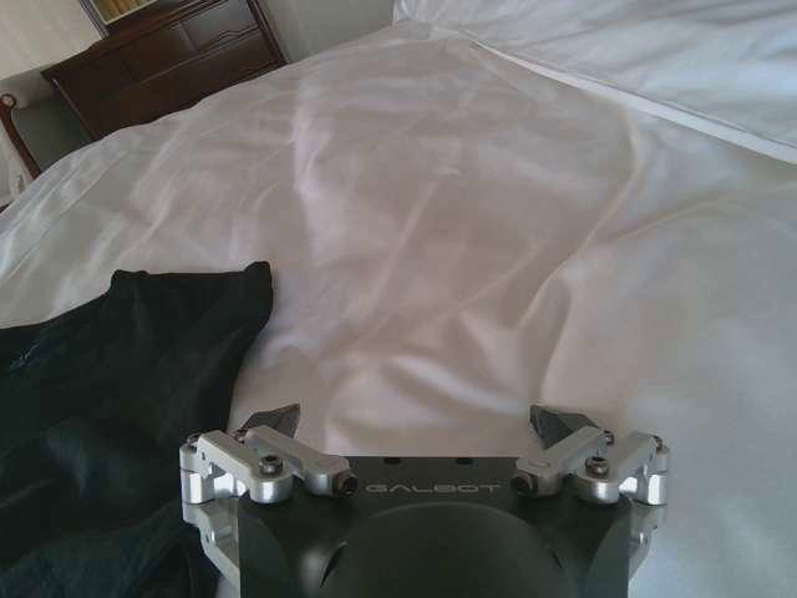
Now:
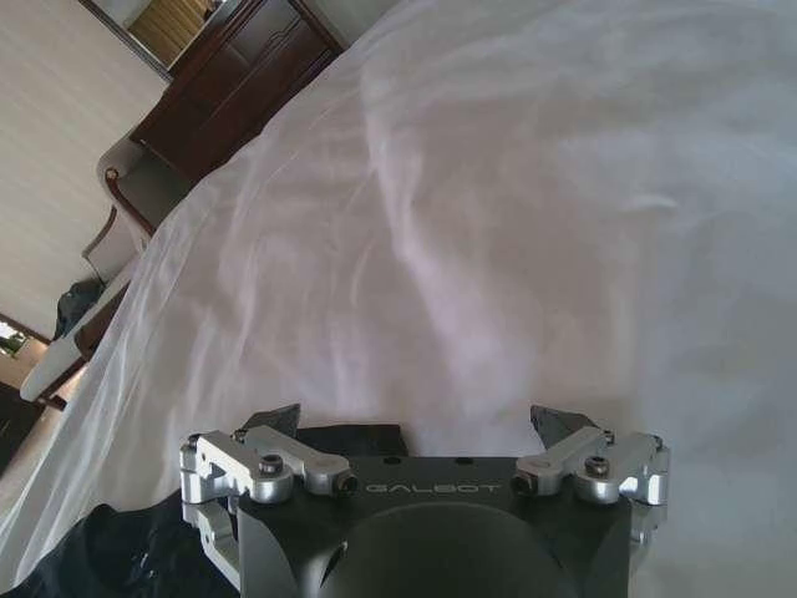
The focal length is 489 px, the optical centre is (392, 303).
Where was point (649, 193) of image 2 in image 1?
[452, 169]
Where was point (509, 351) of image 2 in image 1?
[351, 236]
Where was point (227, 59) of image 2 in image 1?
[173, 36]
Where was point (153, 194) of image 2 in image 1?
[47, 138]
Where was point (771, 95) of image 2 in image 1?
[522, 136]
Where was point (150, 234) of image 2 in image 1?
[35, 172]
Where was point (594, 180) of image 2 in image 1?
[428, 160]
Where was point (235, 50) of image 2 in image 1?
[185, 32]
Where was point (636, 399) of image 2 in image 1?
[409, 253]
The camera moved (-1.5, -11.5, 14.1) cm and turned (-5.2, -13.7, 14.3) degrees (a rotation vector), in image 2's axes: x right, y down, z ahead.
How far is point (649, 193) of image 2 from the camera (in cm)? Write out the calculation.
Same point in image 1: (452, 169)
Lens distortion: small
With the camera's turn undone = (452, 169) rotated by (5.2, 13.7, -14.3) degrees = (534, 85)
Parallax in x = 534 - 649 = -115 px
Pixels from centre = 534 - 392 = 142 px
Depth = (focal length · move right - pixels from centre · move ahead) / parallax = (489 · (-1.5) - 142 · 14.1) / (-115) = (-733.5 - 2002.2) / (-115) = -2735.7 / (-115) = 23.8 cm
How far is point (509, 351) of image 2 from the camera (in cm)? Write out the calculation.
Same point in image 1: (351, 236)
Lens distortion: small
With the camera's turn undone = (351, 236) rotated by (5.2, 13.7, -14.3) degrees = (446, 188)
Parallax in y = 188 - 351 = -163 px
Pixels from centre = 188 - 303 = -115 px
Depth = (focal length · move down - pixels from centre · move ahead) / parallax = (489 · (-11.5) - (-115) · 14.1) / (-163) = (-5623.5 - (-1621.5)) / (-163) = -4002 / (-163) = 24.6 cm
